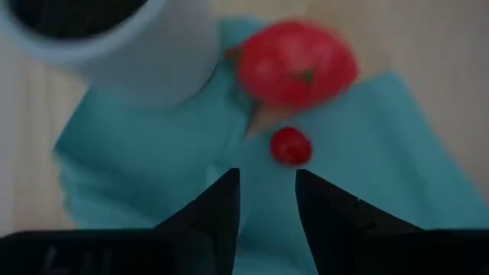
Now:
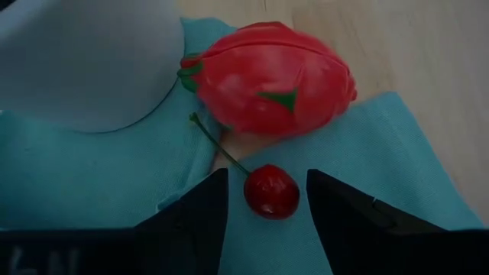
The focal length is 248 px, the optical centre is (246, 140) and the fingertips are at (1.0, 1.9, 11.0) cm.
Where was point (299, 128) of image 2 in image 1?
[315, 99]
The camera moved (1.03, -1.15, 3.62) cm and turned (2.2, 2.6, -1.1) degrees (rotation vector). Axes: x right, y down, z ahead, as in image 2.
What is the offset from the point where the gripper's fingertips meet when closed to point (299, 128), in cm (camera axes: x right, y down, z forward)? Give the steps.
Match in image 1: (315, 99)
Lens distortion: small
Without the rotation = (315, 99) rotated by (-2.2, -2.6, 1.1) degrees = (303, 110)
Parallax in y = 110 - 128 = -18 px
Pixels from centre = 110 - 140 = -30 px
Depth = (focal length * move down - pixels from centre * move ahead) / parallax = (248 * (-1.15) - (-30) * 3.62) / (-18) = (-285.2 - (-108.6)) / (-18) = -176.6 / (-18) = 9.8 cm
Right of the camera = (x - centre x) * depth / focal length = (299 - 246) * 9.8 / 248 = 2.1 cm
Down from the camera = (y - centre y) * depth / focal length = (128 - 140) * 9.8 / 248 = -0.5 cm
From the fingertips = (right, down, depth) - fingertips = (2.1, -0.5, 9.8) - (1.0, 1.9, 11.0) = (1.1, -2.4, -1.2) cm
Between the fingers? no
